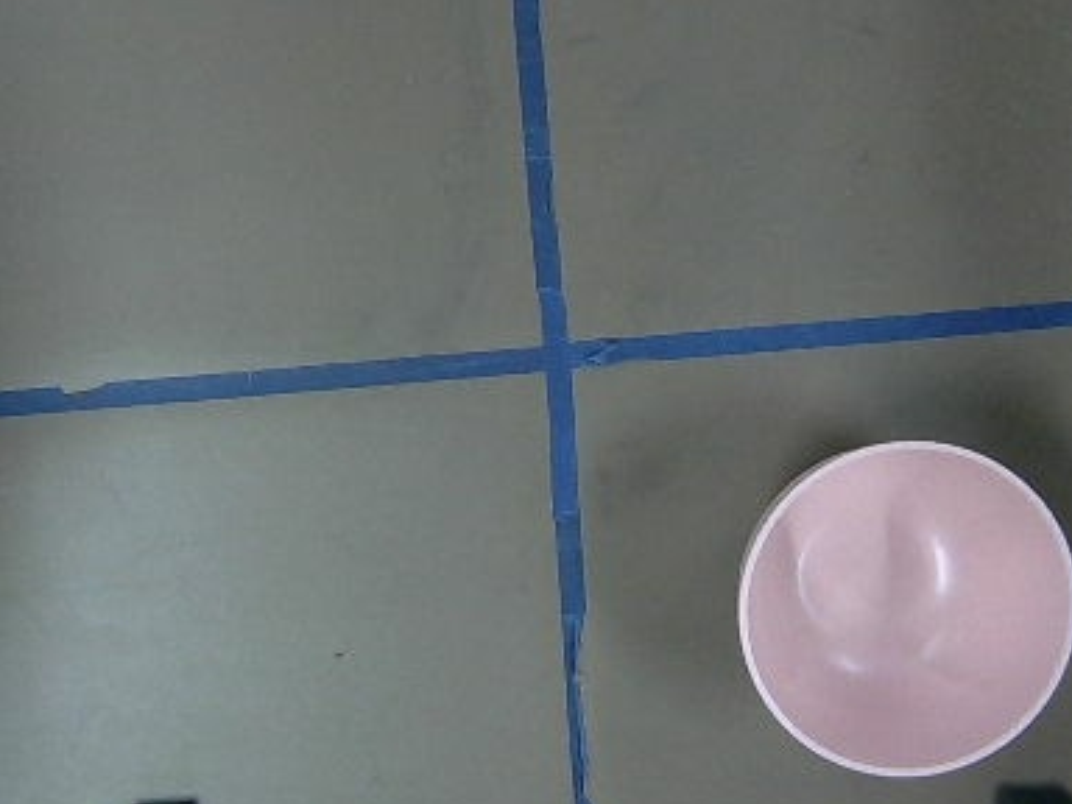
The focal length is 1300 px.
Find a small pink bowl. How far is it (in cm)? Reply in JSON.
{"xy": [908, 609], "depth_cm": 50.6}
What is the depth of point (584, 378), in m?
0.502
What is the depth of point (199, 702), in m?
0.505
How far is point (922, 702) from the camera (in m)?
0.492
